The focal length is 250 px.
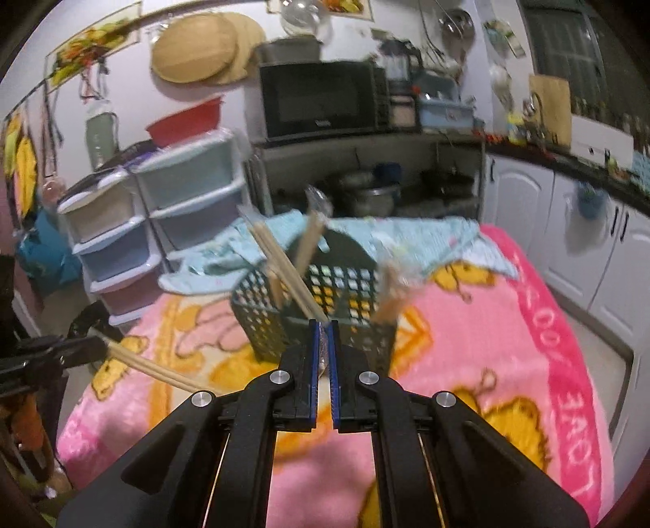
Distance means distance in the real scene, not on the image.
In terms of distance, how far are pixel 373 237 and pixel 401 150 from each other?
1.028m

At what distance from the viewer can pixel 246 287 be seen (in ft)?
0.916

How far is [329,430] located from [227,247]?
45.3 centimetres

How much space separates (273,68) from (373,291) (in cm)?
70.8

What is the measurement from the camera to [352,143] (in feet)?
2.476

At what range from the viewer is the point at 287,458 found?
0.643ft

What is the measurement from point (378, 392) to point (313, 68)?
0.841 metres

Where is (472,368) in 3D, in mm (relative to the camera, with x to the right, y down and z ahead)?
(181, 124, 245)

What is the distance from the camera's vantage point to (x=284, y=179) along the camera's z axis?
108.1 centimetres

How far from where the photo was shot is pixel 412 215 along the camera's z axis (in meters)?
1.038

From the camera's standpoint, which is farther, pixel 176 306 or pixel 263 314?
pixel 176 306

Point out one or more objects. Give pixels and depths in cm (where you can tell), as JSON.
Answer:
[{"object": "light blue cloth", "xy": [406, 236], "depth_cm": 50.1}, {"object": "chopsticks", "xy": [163, 372]}, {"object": "dark lattice caddy", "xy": [358, 293], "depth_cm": 28.0}]

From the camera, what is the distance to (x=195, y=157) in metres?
0.611

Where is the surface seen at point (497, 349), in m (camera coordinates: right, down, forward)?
(0.237, 0.111, 0.263)

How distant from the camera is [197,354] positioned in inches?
12.90

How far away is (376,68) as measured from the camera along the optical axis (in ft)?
2.158

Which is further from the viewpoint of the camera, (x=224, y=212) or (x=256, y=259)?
(x=224, y=212)

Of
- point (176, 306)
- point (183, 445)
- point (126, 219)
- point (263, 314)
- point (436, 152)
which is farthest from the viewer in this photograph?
point (436, 152)
